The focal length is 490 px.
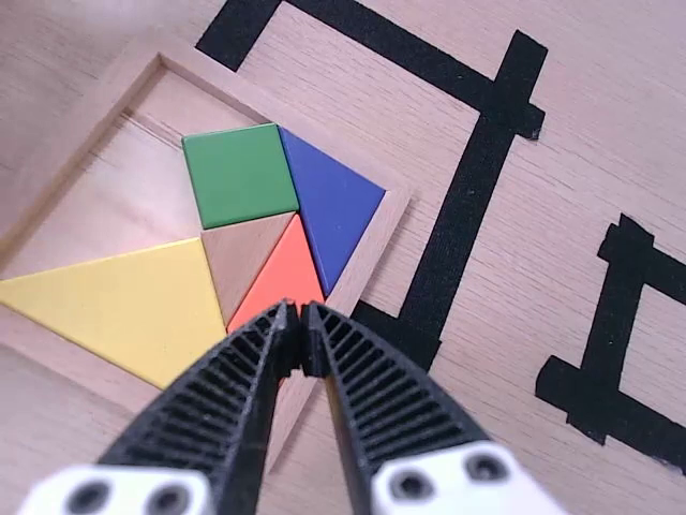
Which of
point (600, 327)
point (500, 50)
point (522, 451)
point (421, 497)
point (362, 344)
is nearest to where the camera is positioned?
point (421, 497)

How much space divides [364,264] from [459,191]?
5.5 centimetres

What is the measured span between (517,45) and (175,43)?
156 millimetres

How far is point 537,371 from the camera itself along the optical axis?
7.64 inches

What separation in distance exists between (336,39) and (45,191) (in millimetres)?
130

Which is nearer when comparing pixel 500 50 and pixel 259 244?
pixel 259 244

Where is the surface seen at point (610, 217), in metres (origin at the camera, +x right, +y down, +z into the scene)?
(0.124, -0.016, 0.221)

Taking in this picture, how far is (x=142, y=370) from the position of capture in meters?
0.16

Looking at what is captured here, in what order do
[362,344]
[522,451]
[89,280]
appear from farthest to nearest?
[522,451], [89,280], [362,344]

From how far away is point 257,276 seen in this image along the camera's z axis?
171 mm

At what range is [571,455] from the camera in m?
0.19

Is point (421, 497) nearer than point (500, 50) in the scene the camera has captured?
Yes

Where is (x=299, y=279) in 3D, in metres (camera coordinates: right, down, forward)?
(-0.013, 0.010, 0.174)

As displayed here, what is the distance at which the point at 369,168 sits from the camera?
0.635ft

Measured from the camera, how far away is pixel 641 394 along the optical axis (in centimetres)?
20.2

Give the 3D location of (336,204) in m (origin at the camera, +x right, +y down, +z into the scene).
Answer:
(0.000, -0.018, 0.185)

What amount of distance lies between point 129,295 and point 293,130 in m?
0.09

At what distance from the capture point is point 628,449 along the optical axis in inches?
7.66

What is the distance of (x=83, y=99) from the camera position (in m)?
0.17

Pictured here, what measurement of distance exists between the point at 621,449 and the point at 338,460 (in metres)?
0.12

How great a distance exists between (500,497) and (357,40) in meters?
0.19

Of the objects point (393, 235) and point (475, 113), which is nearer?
point (393, 235)

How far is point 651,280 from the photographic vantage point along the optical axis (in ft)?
0.71
